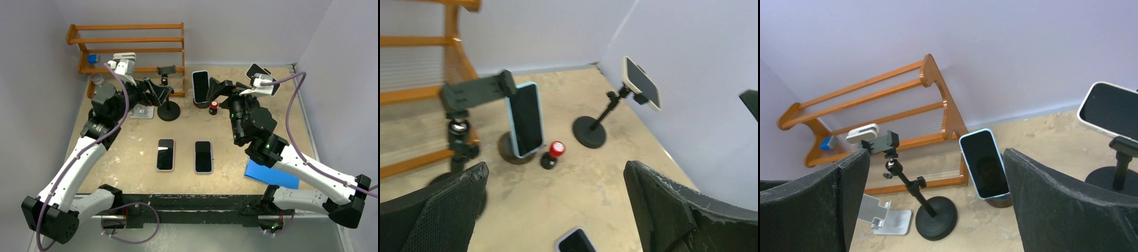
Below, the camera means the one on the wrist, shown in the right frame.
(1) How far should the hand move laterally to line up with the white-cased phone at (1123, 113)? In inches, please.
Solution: Estimate: 9.8 in to the right.
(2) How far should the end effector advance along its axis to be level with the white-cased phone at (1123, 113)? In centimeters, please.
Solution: It's 12.3 cm.
